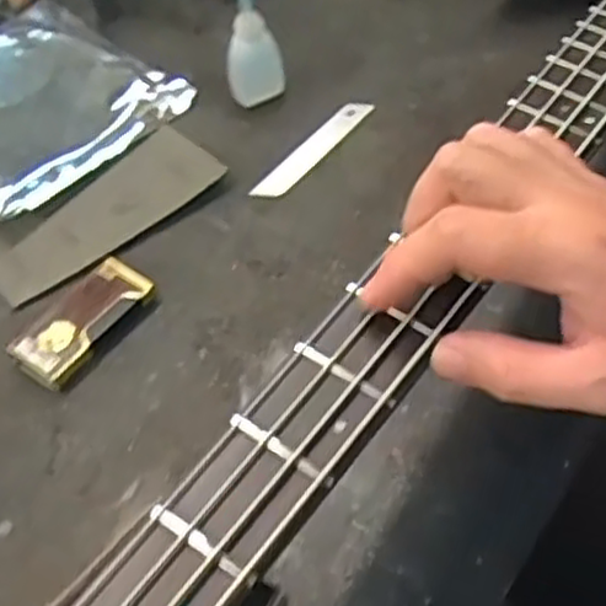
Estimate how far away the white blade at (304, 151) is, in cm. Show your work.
Edge pixels: (261, 198), (364, 103)
True size ≈ 9.0 cm
Size in the image = √((364 − 261)² + (198 − 103)²) = 140 px
Focal length ≈ 840 px
Distance = focal length × true size / size in the image = 840 × 9.0 / 140 = 54.0 cm
